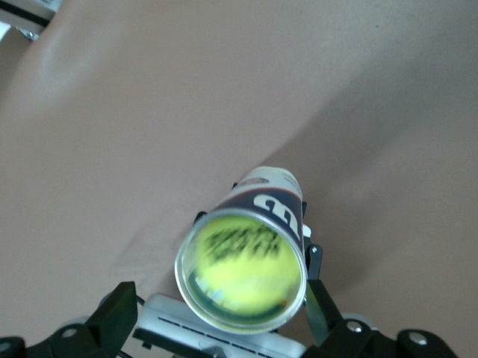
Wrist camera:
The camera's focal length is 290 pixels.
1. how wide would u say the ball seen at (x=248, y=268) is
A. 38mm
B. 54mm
B.
